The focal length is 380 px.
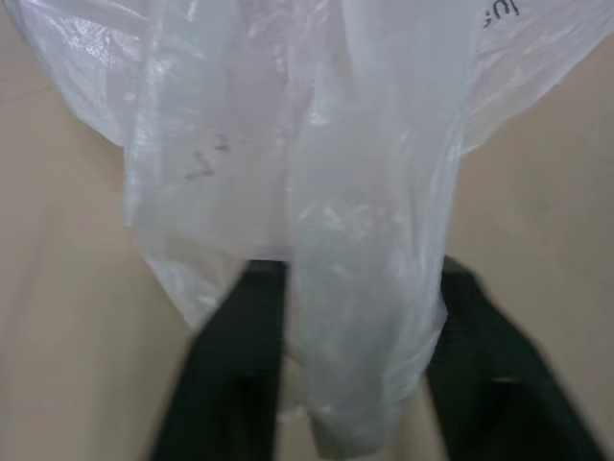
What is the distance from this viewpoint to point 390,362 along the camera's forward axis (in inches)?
2.60

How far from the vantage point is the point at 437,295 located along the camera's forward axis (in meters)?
0.068

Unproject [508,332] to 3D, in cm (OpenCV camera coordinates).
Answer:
(3.5, 1.7, 6.5)

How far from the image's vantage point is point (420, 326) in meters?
0.067

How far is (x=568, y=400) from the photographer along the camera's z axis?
0.212 ft

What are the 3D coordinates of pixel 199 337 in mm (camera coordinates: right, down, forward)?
(-20, 19, 70)

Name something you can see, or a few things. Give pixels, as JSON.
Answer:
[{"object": "bag", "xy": [365, 288]}]

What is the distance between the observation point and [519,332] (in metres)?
0.065

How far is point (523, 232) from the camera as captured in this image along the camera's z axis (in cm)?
11.9

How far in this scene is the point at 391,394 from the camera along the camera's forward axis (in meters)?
0.065

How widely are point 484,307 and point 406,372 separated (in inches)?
0.70

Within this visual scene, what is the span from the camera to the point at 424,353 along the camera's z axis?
0.213 feet
